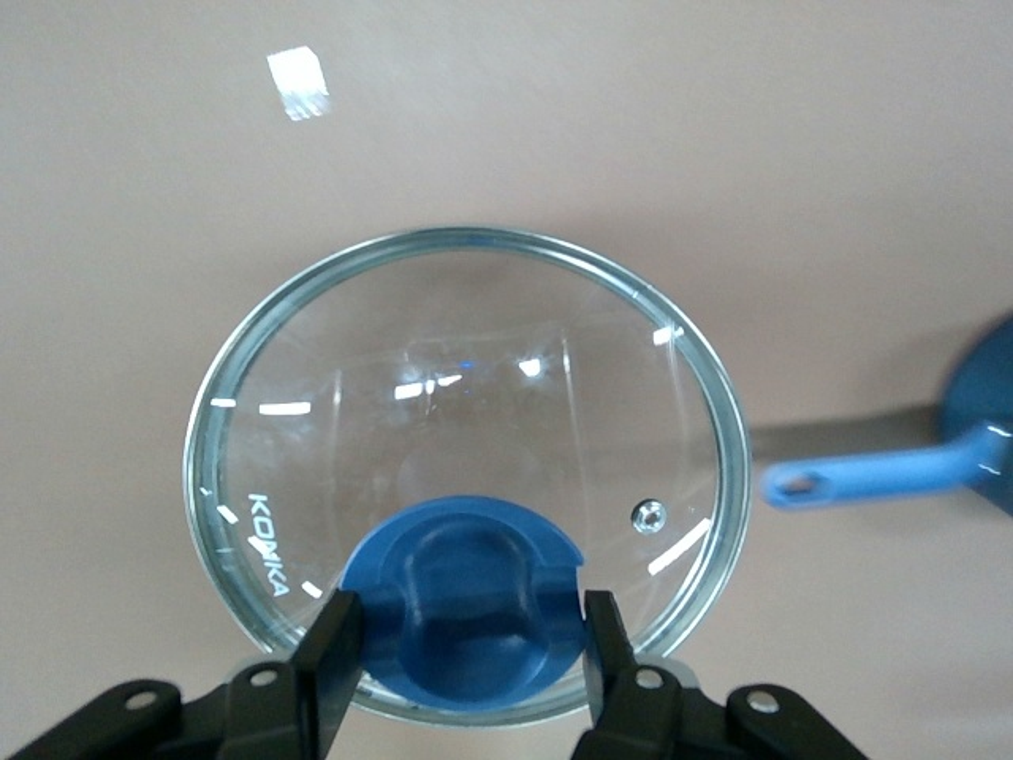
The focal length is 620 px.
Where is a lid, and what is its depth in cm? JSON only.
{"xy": [307, 420], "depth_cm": 21.0}
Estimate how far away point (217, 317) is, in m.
0.387
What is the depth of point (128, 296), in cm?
37.8
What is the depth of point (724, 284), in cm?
40.4
